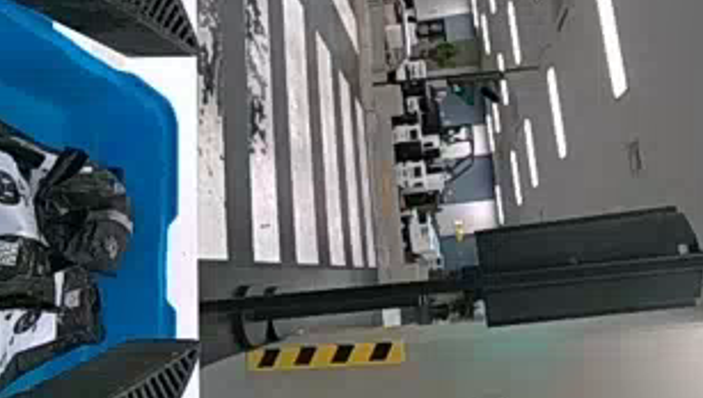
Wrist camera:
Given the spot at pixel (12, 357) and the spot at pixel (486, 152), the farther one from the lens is the spot at pixel (486, 152).
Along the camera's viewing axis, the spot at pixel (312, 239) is 13.0 feet out.
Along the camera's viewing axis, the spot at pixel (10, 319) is 1.2 feet out.
